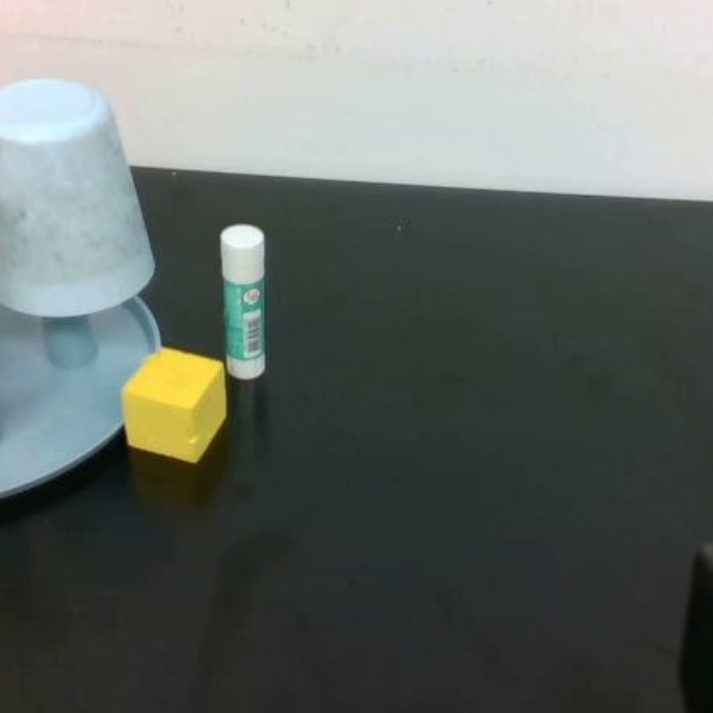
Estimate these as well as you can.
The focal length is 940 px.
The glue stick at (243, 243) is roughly 19 mm across.
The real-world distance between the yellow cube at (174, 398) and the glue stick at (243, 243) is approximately 76 mm.
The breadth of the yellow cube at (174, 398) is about 49 mm.
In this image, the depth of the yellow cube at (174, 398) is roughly 396 mm.
